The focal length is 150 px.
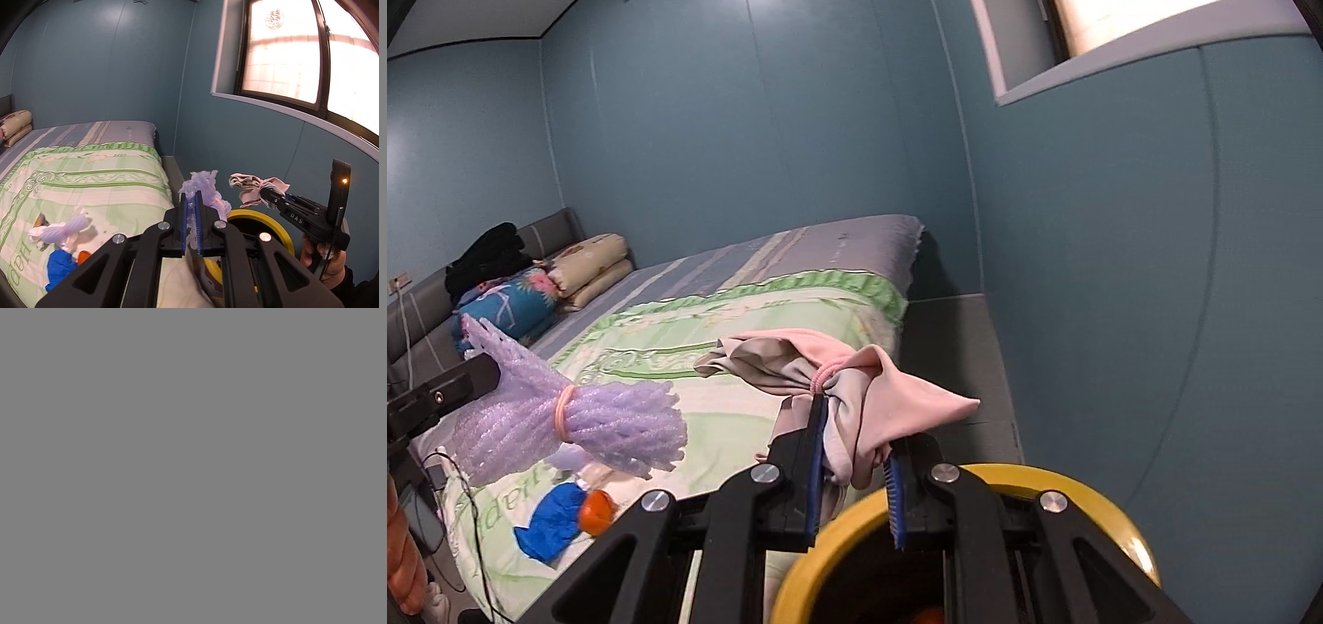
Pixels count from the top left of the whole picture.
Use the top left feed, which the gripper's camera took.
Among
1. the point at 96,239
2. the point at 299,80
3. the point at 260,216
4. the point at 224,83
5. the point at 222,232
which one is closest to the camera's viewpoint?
the point at 222,232

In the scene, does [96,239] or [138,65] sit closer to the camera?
[96,239]

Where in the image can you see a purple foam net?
[206, 189]

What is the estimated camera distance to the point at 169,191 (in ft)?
2.014

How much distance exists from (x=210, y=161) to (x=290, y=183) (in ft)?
1.903

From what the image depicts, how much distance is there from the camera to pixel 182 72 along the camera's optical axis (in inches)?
56.90

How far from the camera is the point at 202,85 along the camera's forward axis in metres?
1.004

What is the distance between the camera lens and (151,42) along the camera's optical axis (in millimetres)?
1167

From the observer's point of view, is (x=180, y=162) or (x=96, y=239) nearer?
(x=96, y=239)

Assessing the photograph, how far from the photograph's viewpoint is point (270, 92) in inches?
24.56

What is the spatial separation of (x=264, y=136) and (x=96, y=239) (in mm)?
634

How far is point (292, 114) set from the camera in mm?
357

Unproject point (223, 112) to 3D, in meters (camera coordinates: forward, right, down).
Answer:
(0.757, 0.185, -0.266)

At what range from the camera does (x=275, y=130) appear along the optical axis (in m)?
0.434

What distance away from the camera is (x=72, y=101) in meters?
1.174

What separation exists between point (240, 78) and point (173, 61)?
0.941 metres

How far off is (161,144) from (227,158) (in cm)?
119.7

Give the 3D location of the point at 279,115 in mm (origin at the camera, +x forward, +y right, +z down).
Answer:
(412, 304, -157)
